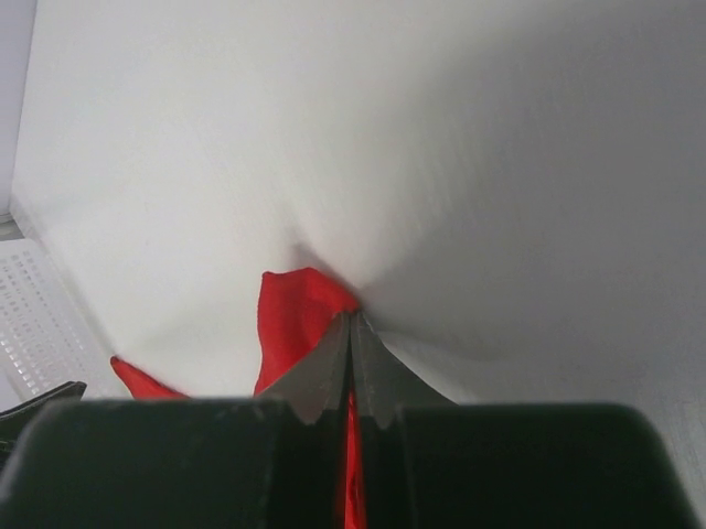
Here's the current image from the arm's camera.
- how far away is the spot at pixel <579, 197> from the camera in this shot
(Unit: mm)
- 89 mm
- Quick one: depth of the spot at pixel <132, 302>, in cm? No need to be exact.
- 38 cm
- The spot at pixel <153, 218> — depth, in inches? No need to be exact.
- 11 in
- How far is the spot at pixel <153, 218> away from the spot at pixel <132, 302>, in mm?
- 151 mm
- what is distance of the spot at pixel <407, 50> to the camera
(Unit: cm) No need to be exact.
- 11 cm
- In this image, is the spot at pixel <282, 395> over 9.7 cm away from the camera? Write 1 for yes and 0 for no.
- 0
